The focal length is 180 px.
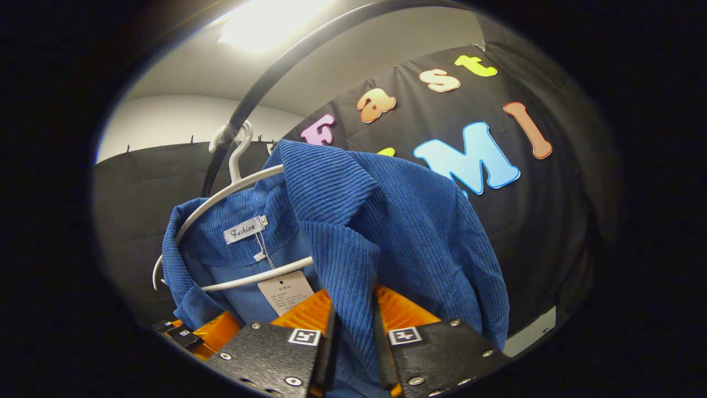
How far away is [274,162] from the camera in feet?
0.481

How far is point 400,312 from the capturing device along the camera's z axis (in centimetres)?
8.4

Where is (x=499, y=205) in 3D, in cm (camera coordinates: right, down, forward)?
(46.6, 0.7, 42.9)

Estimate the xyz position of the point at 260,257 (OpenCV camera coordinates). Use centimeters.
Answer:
(-8.3, 5.4, 13.5)

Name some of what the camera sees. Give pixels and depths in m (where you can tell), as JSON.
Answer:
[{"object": "black rail", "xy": [265, 83], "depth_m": 0.097}, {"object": "paper tag", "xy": [284, 291], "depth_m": 0.135}, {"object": "blue corduroy jacket", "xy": [386, 221], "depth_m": 0.132}, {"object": "white hanger", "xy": [235, 183]}]

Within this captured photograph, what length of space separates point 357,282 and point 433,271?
0.065 metres

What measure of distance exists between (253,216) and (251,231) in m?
0.017

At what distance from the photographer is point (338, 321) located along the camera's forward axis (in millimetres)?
85

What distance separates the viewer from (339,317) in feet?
0.293

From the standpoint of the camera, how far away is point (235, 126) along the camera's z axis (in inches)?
5.11

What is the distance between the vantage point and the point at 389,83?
2.325 ft

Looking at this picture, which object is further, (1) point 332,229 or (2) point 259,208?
(2) point 259,208

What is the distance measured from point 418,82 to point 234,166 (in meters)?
0.888

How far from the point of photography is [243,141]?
14.2 centimetres

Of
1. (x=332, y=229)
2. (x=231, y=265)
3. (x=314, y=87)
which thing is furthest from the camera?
(x=314, y=87)

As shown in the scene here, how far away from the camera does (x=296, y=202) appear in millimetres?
115

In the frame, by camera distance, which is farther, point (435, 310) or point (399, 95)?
point (399, 95)

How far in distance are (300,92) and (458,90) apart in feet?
5.363
